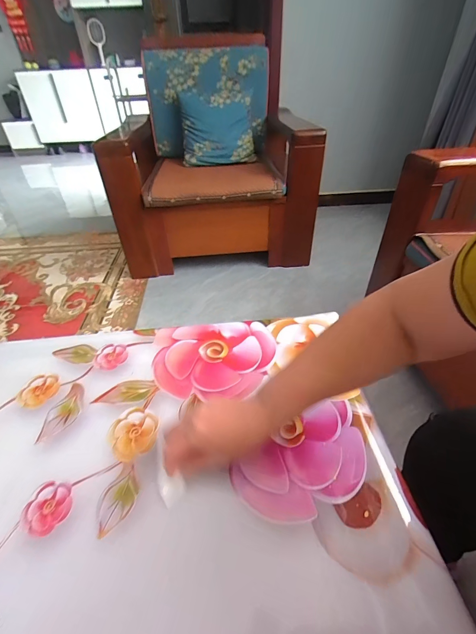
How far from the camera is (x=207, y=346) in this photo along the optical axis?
1.683ft

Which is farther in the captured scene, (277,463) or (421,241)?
(421,241)

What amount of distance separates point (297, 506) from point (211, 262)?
1.460 meters

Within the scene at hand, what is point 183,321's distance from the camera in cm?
146.6

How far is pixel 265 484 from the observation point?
13.27 inches

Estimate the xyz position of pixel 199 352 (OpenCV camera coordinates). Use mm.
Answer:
(-65, 60, 502)

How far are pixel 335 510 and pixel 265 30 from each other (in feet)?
7.122

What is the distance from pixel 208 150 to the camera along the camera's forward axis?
5.097 ft

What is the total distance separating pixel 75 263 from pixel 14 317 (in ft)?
1.620

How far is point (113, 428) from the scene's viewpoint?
1.306 ft

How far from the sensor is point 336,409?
1.330 ft

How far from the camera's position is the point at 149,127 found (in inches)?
65.46

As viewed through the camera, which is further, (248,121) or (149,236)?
(248,121)

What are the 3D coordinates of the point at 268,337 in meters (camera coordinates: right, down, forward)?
(0.053, 0.037, 0.524)

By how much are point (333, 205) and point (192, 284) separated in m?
1.329

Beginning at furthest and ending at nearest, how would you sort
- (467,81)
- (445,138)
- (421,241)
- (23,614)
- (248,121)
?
(248,121), (445,138), (467,81), (421,241), (23,614)

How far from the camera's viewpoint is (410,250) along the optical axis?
842mm

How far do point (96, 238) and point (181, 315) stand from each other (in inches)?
37.83

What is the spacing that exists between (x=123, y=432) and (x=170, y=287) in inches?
46.34

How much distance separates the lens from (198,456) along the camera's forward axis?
32.4cm

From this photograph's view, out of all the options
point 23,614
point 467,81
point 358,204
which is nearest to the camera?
point 23,614

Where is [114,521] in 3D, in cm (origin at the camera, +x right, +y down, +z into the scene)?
(-13.2, 21.8, 31.7)
